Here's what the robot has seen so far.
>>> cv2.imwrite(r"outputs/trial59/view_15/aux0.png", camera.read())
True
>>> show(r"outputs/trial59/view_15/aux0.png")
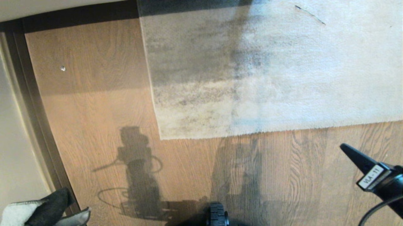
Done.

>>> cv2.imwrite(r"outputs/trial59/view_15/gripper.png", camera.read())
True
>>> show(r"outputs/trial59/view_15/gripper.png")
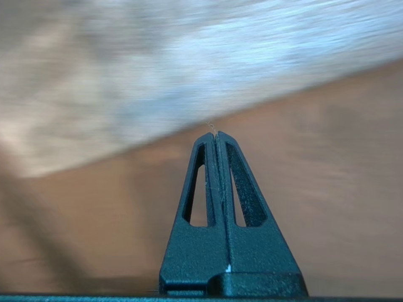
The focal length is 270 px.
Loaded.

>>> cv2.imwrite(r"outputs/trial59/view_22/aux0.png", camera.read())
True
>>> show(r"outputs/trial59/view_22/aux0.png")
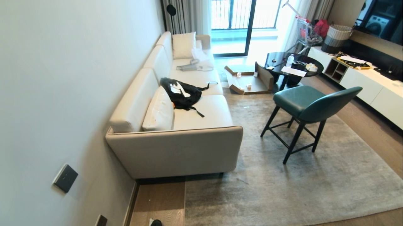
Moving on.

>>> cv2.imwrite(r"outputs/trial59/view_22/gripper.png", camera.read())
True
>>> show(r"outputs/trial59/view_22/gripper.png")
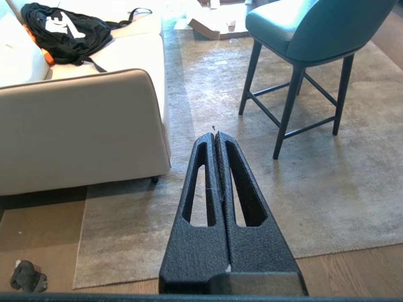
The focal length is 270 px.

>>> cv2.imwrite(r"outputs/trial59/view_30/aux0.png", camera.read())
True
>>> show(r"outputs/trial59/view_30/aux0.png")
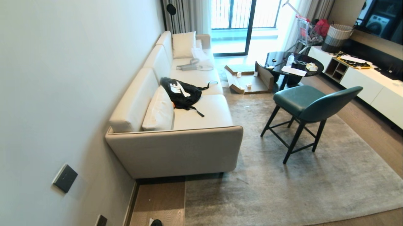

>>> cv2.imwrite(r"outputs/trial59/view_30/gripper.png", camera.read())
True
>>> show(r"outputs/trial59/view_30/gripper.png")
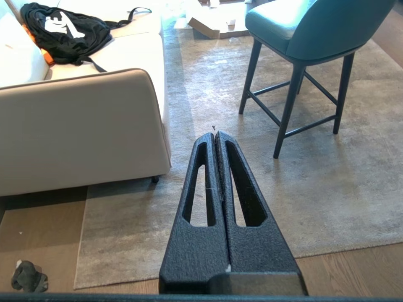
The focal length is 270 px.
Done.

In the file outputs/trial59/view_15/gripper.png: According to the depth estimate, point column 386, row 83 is 287 mm from the camera.
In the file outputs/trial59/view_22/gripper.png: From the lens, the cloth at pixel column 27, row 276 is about 1007 mm away.
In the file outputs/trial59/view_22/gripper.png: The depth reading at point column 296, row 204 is 1216 mm.
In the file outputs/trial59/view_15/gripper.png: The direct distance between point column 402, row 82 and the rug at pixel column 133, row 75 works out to 305 mm.
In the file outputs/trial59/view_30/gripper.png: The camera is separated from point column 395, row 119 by 1510 mm.
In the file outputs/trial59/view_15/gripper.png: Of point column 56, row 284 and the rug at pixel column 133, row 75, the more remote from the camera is point column 56, row 284.
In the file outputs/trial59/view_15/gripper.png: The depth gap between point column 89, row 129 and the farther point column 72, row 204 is 116 mm.
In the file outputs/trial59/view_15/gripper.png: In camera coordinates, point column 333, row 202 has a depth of 368 mm.
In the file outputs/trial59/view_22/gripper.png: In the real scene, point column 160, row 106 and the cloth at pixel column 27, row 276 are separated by 827 mm, point to point.
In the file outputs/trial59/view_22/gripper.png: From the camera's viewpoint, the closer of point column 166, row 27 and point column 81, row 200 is point column 81, row 200.
